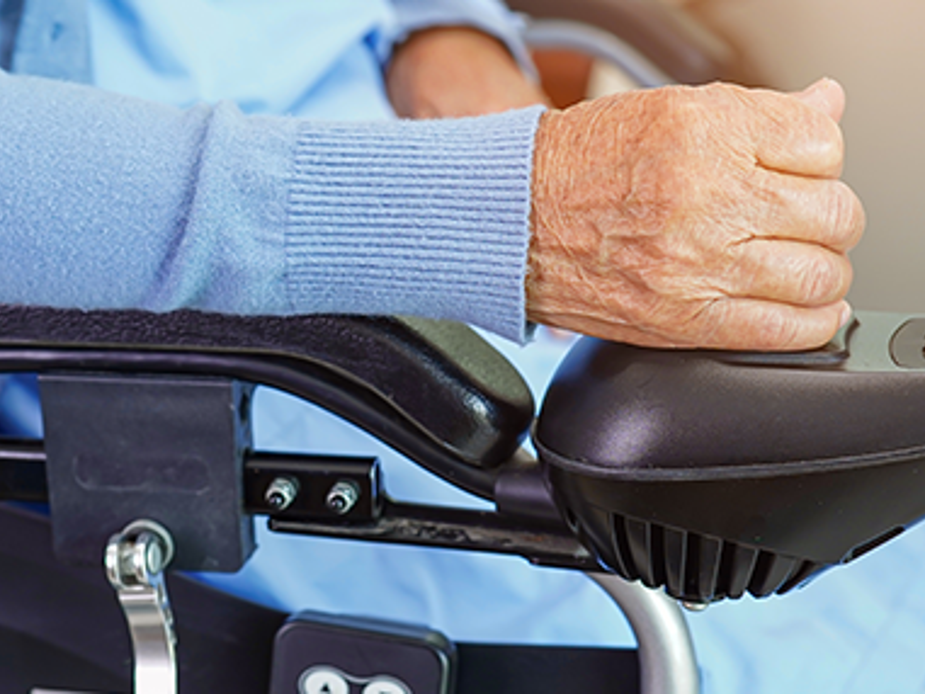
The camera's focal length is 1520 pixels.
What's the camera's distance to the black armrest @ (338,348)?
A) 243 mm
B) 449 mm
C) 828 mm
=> B) 449 mm
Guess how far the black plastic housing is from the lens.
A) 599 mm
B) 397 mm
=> B) 397 mm
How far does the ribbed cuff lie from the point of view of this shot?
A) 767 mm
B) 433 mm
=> B) 433 mm
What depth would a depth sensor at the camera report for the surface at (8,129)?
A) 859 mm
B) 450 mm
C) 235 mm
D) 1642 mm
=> B) 450 mm
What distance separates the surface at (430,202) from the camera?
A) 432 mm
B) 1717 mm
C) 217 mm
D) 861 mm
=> A) 432 mm
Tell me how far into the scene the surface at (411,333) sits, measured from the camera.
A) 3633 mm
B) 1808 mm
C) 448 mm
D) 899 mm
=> C) 448 mm
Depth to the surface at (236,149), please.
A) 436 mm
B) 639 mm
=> A) 436 mm
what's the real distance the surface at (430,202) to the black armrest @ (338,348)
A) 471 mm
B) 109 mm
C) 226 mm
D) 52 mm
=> D) 52 mm
